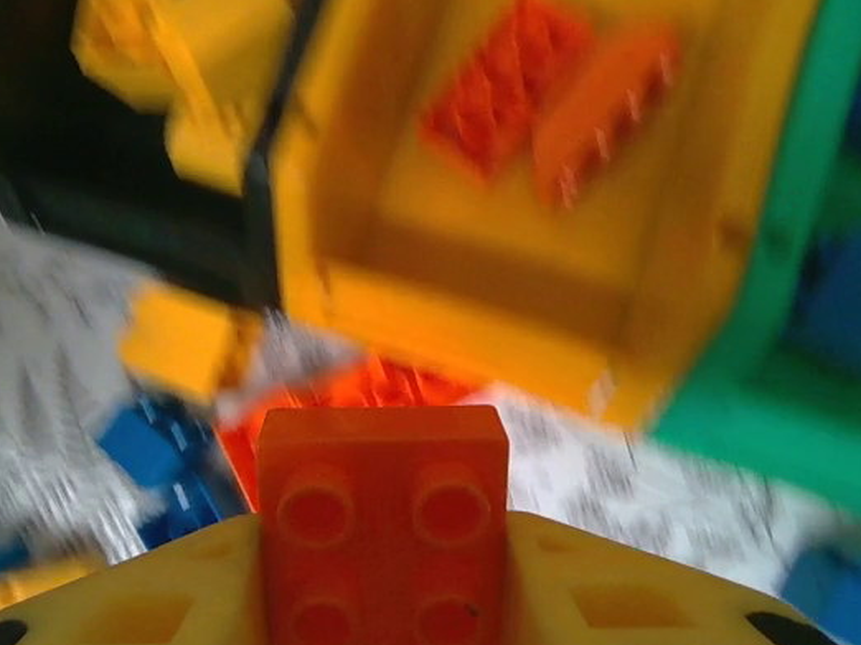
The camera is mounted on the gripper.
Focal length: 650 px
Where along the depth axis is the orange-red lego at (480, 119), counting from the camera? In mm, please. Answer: Approximately 222 mm
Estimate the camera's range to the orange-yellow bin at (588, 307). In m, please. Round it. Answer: Approximately 0.23 m
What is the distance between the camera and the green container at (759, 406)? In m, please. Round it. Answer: Approximately 0.18 m
